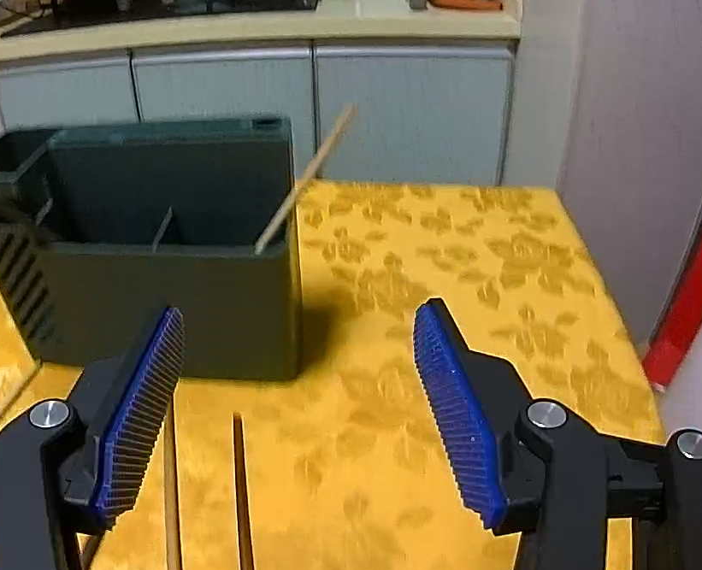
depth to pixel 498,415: 0.086 m
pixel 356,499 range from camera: 0.287 m
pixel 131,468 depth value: 0.082 m
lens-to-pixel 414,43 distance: 0.883 m
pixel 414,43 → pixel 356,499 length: 0.825 m
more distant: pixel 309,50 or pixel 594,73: pixel 309,50
